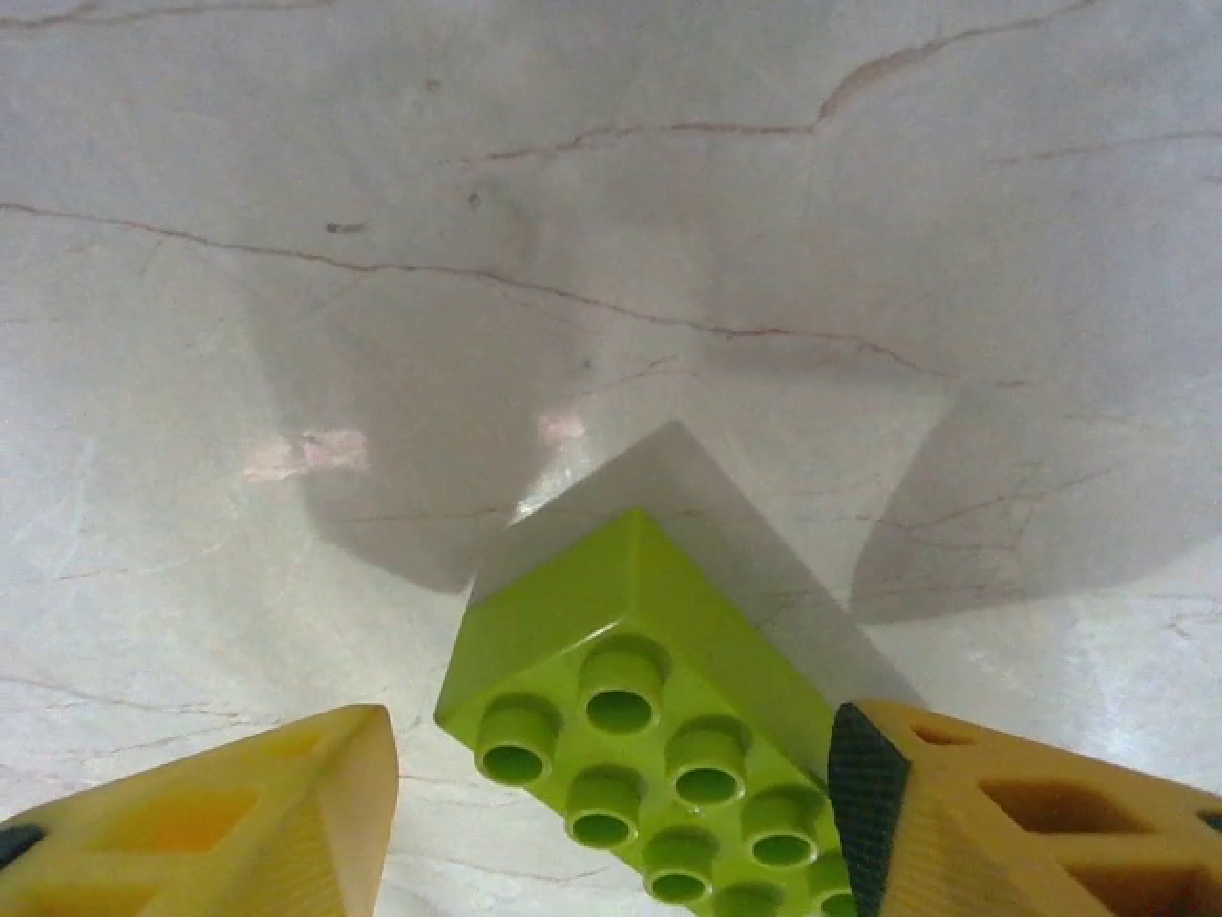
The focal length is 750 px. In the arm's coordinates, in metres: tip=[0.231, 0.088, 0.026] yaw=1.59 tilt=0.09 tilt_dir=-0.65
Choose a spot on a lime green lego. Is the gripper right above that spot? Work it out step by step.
Lime green lego: at (613, 688)
Going straight down, the gripper lands at: (614, 744)
Gap right in the image ≈ 0.000 m
Gap up in the image ≈ 0.016 m
Image right, in the arm's axes = (cos(yaw), sin(yaw)) = (cos(1.59), sin(1.59)) = (-0.019, 1.000)
Image up, in the arm's axes = (-sin(yaw), cos(yaw)) = (-1.000, -0.019)
Move = gap right × image right + gap up × image up = 0.000 × (-0.019, 1.000) + 0.016 × (-1.000, -0.019) = (-0.016, 0.000) m
Goal = tip + move = (0.231, 0.088) + (-0.016, 0.000) = (0.215, 0.088) m
Length of the move = √((-0.016)² + 0.000²) = 0.016 m
Lined up (within 0.02 m)? 0.016 < 0.02, so yes
